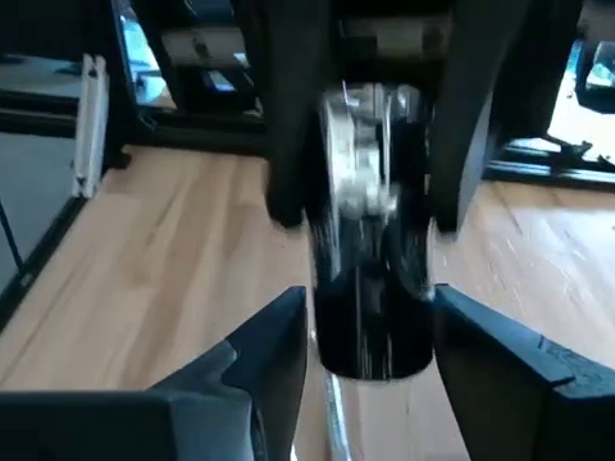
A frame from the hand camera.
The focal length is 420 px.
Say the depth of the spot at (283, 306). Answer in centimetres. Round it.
9 cm
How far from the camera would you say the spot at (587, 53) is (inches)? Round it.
5 in
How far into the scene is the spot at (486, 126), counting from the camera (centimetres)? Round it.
9 cm
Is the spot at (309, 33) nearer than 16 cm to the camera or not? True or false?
true
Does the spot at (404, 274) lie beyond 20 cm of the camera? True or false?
false
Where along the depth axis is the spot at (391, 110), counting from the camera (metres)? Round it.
0.08 m
